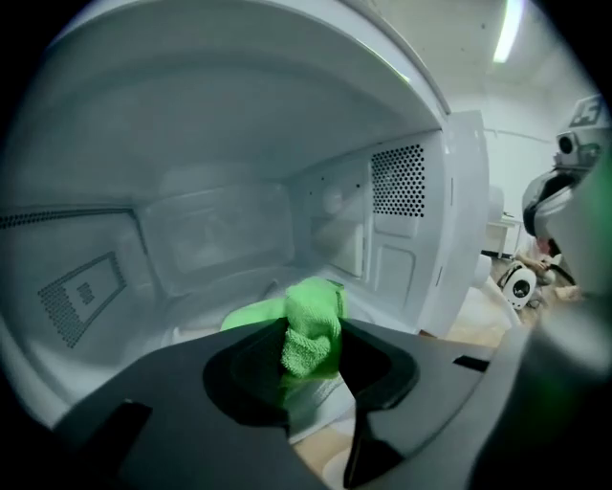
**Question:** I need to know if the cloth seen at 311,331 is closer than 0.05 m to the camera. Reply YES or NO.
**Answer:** NO

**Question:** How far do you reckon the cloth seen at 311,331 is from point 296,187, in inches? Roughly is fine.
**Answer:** Roughly 9 in in a straight line.

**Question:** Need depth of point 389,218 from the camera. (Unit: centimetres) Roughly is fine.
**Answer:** Maybe 12 cm.

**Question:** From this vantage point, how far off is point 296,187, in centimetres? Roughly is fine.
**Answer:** The camera is 24 cm from point 296,187.

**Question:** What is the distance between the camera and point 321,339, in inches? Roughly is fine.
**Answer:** Its depth is about 3 in.

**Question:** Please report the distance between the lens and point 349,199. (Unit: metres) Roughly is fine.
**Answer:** Somewhere near 0.15 m.

